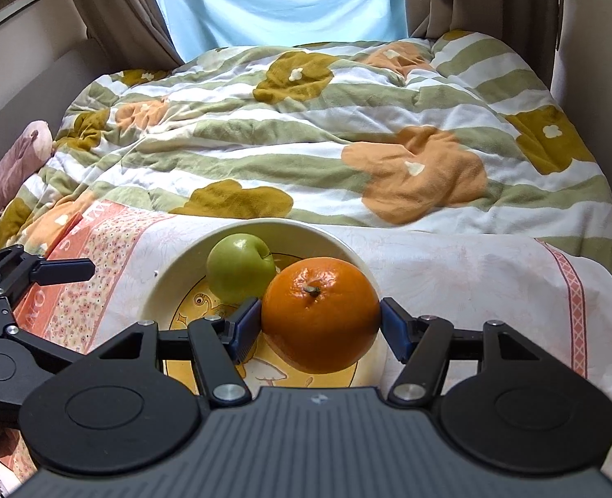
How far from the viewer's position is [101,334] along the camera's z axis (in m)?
0.269

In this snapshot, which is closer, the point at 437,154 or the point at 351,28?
the point at 437,154

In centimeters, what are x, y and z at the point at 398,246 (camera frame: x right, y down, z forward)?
(8.3, -0.1, 26.8)

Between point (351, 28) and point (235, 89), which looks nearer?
point (235, 89)

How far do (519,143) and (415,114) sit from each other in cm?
25.3

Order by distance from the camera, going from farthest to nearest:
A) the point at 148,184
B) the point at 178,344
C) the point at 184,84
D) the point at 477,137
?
the point at 184,84
the point at 148,184
the point at 477,137
the point at 178,344

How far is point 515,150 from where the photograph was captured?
499mm

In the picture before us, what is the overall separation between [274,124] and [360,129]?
0.213 metres

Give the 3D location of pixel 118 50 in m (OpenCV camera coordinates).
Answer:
(-1.003, -1.016, 1.128)

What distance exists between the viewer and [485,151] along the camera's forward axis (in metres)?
0.512

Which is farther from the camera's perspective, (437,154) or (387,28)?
(387,28)

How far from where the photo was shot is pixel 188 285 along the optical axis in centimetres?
26.6

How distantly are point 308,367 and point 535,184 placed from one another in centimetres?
58.1

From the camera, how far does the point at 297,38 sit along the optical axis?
1.159m

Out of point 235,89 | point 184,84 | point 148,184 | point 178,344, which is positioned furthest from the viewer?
point 184,84

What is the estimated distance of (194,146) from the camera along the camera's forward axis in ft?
2.478

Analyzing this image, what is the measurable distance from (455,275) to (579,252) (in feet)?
1.110

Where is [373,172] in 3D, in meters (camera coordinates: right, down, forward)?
(0.126, -0.140, 0.546)

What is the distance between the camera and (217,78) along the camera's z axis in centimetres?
96.4

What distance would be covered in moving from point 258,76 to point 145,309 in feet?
2.821

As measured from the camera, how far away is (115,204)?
435mm

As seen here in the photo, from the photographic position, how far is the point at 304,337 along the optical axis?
121mm

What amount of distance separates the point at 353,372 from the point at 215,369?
153mm
